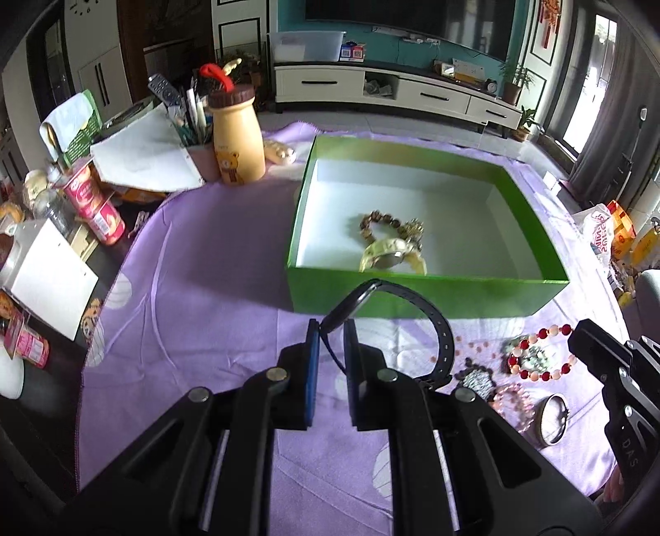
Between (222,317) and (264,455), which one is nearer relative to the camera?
(264,455)

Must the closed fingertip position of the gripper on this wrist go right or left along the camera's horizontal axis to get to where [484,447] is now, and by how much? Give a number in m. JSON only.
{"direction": "right", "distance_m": 0.038}

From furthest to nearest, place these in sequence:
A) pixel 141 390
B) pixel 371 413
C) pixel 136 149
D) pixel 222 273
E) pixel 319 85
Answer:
pixel 319 85 → pixel 136 149 → pixel 222 273 → pixel 141 390 → pixel 371 413

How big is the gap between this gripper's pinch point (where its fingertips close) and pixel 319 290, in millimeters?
60

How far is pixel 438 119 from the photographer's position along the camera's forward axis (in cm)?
163.8

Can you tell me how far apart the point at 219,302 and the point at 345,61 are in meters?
1.781

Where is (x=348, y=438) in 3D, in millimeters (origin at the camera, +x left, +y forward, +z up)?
(-14, 162, -137)

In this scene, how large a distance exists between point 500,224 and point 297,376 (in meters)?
0.354

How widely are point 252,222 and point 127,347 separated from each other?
206 millimetres

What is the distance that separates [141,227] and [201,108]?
20.3 centimetres

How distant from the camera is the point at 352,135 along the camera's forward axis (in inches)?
17.55

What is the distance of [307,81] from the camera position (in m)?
1.369

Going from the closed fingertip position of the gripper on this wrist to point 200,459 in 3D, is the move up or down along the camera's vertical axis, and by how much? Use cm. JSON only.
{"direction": "down", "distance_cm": 1.8}

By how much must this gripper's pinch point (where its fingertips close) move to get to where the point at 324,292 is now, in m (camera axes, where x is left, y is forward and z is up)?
(0.004, 0.062, 0.011)

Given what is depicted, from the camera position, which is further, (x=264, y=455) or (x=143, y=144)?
(x=143, y=144)

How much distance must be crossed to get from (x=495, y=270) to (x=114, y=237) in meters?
0.516

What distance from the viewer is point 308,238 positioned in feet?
0.914

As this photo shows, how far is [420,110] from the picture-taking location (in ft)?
5.087

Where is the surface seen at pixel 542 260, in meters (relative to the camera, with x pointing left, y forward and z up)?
(-0.242, 0.213, 0.001)

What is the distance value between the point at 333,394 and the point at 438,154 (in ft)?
1.002

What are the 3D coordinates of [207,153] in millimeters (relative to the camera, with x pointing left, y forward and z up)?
(173, 307, 152)

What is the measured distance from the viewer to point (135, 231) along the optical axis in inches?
11.14

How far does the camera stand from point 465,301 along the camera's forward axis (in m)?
0.195

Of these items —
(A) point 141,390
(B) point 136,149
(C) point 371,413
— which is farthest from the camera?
(B) point 136,149

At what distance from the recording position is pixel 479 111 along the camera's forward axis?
58.69 inches

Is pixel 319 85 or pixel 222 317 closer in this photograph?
pixel 222 317

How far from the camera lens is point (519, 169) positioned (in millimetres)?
448
